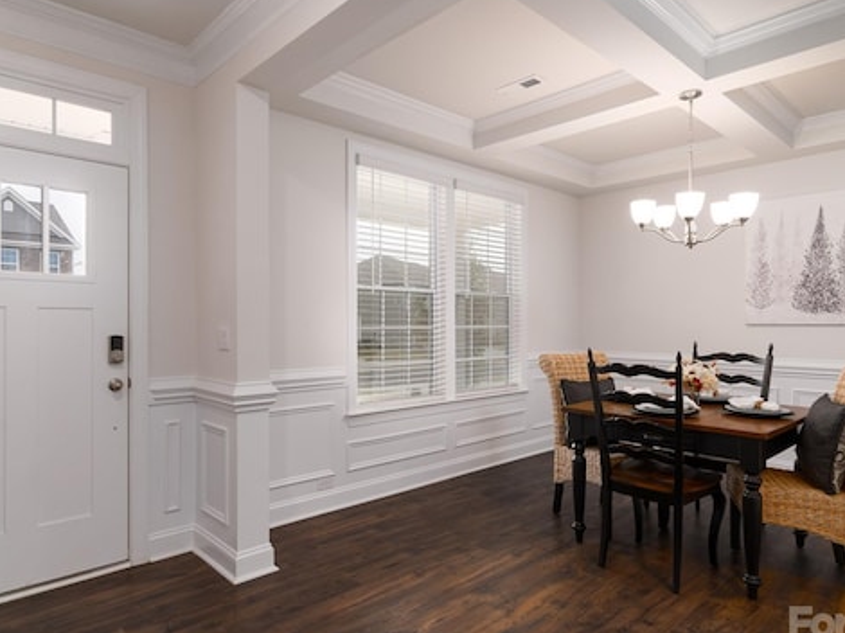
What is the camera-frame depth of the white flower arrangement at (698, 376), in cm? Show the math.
Edges: (680, 380), (720, 381)
Real span parallel to the image plane ≈ 22.6 cm
Span in pixels = sqrt((720 - 680)^2 + (381 - 380)^2) = 40 px
Focal length ≈ 560 px
Distance from the camera = focal length * real span / span in pixels = 560 * 22.6 / 40 = 316.4 cm
